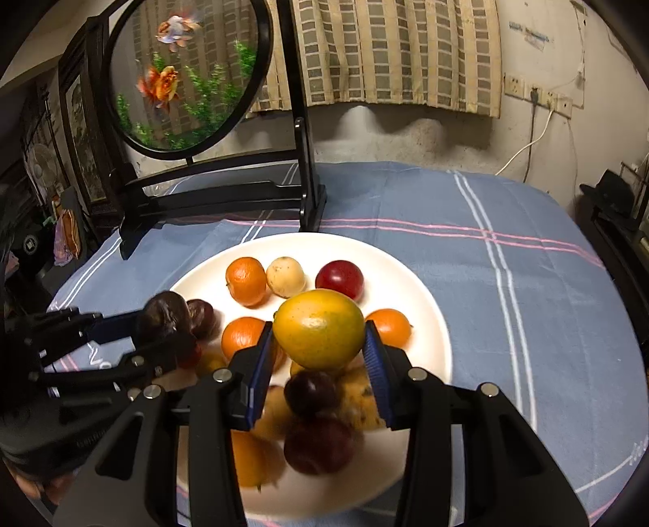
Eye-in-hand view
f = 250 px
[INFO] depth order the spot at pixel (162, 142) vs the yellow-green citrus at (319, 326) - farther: spot at pixel (162, 142)
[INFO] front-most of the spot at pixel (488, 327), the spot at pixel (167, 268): spot at pixel (488, 327)
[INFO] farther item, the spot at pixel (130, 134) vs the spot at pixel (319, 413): spot at pixel (130, 134)
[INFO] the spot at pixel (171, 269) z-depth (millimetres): 282
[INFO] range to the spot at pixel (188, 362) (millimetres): 163
